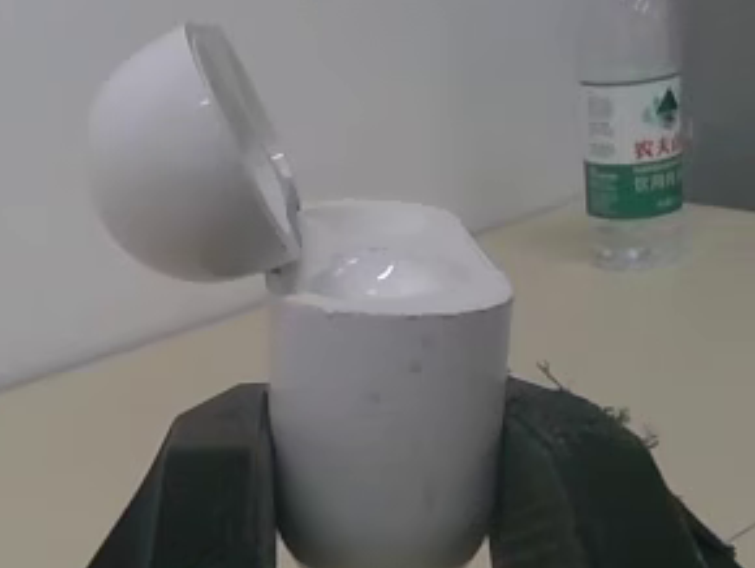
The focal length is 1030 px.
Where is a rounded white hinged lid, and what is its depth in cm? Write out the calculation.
Position in the image: (196, 194)
Edges: (135, 53), (231, 276)
Span in the image = √((231 - 135)² + (276 - 53)²) = 243 px
True span ≈ 1.9 cm
Distance = focal length · true span / span in the image = 1030 · 1.9 / 243 = 8.1 cm
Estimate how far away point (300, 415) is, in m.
0.084
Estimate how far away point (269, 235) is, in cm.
8.0
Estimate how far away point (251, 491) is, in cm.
7.6
